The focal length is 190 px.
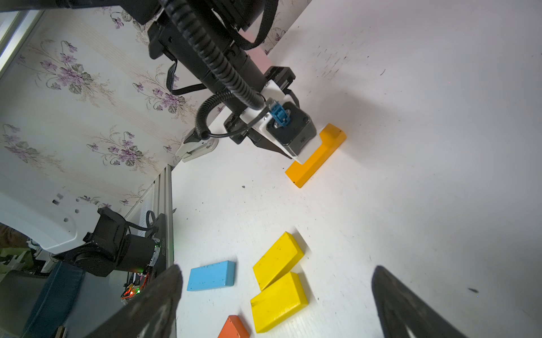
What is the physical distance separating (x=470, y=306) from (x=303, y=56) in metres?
0.44

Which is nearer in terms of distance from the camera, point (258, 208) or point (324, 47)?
point (258, 208)

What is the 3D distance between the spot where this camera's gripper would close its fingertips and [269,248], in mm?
160

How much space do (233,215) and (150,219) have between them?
1.004 feet

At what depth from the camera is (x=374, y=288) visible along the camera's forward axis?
9.3cm

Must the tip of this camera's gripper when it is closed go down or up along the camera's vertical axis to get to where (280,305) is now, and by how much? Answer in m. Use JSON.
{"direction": "down", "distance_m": 0.080}

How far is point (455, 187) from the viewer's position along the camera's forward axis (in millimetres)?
162

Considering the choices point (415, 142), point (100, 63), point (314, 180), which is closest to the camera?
point (415, 142)

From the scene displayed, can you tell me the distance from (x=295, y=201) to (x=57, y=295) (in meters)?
0.80

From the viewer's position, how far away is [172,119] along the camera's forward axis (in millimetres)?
591

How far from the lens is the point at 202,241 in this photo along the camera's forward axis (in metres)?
0.34

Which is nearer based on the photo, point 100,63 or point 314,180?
point 314,180

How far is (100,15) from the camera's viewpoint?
0.44 metres

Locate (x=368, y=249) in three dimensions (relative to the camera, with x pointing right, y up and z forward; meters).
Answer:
(0.092, -0.072, 0.180)

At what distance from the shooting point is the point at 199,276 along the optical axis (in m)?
0.28

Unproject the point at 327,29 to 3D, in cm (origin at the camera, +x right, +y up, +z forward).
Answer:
(11.9, 27.6, 40.5)

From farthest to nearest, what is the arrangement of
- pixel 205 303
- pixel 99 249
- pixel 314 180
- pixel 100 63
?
1. pixel 100 63
2. pixel 99 249
3. pixel 205 303
4. pixel 314 180

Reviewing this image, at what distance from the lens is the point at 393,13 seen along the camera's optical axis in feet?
1.00

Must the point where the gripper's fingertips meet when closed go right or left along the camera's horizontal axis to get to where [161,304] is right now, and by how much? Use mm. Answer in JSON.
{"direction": "left", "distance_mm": 47}

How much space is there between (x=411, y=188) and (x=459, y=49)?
16.7cm

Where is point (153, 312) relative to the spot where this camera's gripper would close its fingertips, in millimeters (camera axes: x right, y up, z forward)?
(-48, -3, -20)

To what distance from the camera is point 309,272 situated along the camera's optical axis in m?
0.20

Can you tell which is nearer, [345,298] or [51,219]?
[345,298]

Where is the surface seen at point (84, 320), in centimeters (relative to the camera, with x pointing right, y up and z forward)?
(-48.5, -36.7, 48.9)

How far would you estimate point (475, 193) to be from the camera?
15.3 cm

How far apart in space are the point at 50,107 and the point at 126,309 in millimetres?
661

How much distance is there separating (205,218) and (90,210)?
7.25 inches
